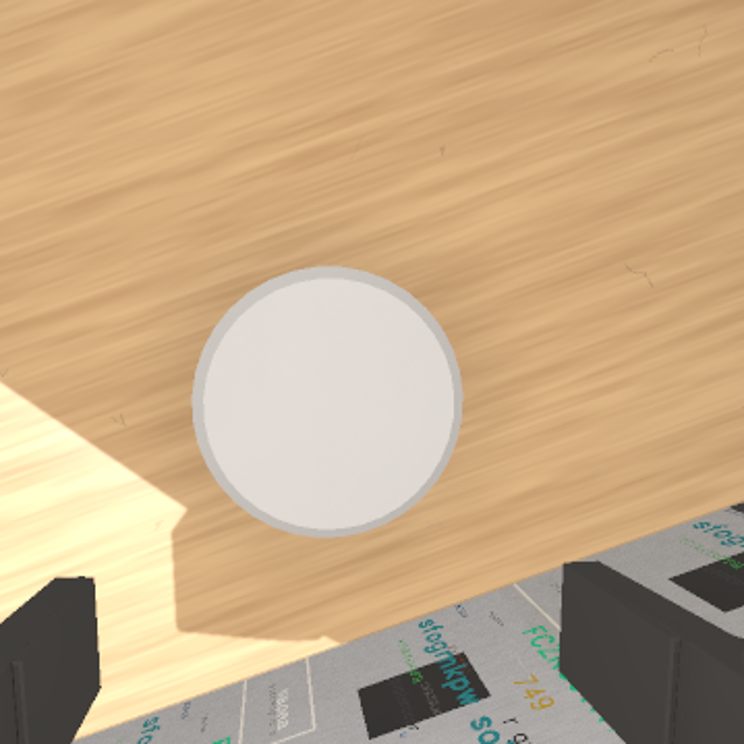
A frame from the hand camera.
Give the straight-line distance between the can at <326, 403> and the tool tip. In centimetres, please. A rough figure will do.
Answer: ~8 cm.
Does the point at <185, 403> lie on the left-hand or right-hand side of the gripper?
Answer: Left.
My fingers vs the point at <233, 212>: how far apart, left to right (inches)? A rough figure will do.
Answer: Left 1 in.
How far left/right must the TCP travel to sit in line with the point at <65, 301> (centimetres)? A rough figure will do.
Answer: Left 8 cm.
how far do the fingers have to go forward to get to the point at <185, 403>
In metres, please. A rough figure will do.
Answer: ~0.11 m.
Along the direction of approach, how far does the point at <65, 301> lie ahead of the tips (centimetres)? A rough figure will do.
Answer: ~11 cm.
